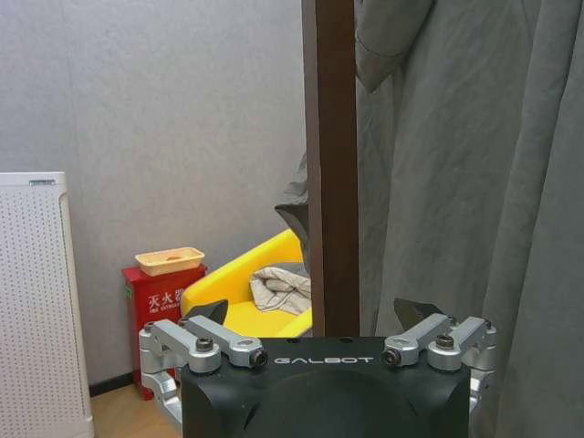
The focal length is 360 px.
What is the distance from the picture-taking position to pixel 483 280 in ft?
0.621

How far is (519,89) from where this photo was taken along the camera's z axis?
154 mm

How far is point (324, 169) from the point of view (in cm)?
30.1

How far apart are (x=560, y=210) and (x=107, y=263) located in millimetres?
1817

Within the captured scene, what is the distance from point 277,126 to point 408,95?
1971 mm

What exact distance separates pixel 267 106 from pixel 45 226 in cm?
133.4

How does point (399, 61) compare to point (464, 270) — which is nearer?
point (464, 270)

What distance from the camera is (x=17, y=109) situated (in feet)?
4.621

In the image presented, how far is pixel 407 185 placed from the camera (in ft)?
0.790

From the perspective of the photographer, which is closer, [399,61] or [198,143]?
[399,61]

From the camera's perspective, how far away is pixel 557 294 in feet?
0.417

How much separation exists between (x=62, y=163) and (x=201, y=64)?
32.49 inches

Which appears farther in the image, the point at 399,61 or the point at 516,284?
the point at 399,61

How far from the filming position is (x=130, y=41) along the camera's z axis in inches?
64.11

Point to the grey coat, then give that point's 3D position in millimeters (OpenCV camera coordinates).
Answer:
[456,182], at (93, -24, 205)

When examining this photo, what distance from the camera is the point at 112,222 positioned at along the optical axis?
165.3 centimetres

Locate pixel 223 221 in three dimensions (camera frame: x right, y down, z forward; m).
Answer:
(-0.395, -0.014, 1.990)

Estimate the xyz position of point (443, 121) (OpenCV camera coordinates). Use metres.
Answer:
(0.089, -0.061, 0.213)
